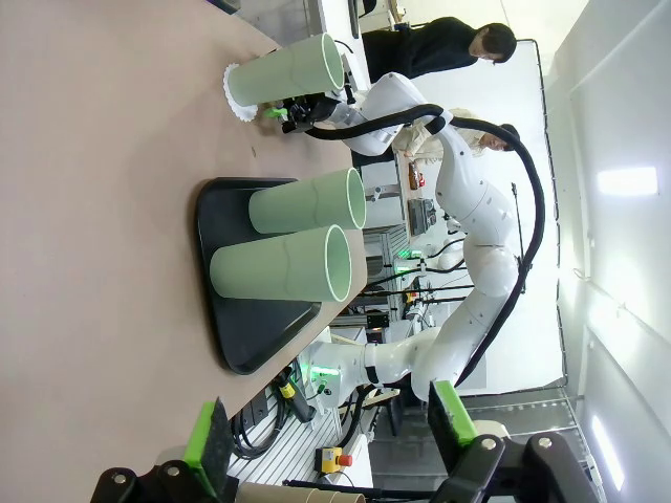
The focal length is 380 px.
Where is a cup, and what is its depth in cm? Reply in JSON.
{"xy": [329, 199], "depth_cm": 47.9}
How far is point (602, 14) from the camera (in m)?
2.60
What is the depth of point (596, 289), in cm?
367.2
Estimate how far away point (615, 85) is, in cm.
277.4
